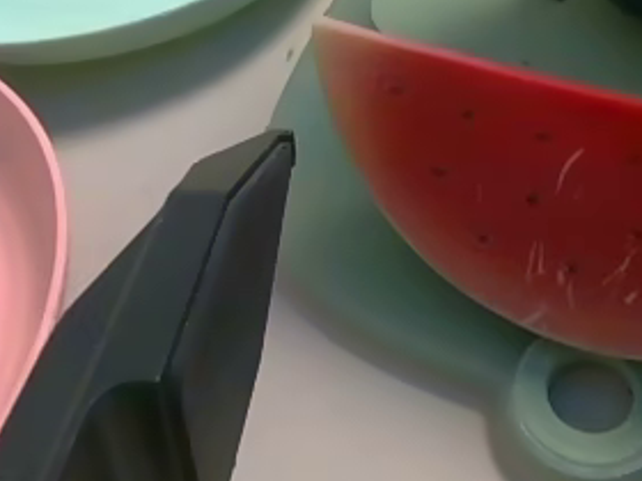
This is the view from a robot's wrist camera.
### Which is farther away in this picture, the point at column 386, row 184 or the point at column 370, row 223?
the point at column 370, row 223

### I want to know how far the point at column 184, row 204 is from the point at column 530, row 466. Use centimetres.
12.6 centimetres

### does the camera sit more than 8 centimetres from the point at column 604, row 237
yes

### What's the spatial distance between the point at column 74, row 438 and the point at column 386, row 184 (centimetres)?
12.5 centimetres

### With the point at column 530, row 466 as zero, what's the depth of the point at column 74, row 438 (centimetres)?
-12.2 centimetres

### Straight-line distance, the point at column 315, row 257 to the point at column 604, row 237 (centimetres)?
9.0 centimetres

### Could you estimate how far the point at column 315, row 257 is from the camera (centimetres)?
24.3 centimetres

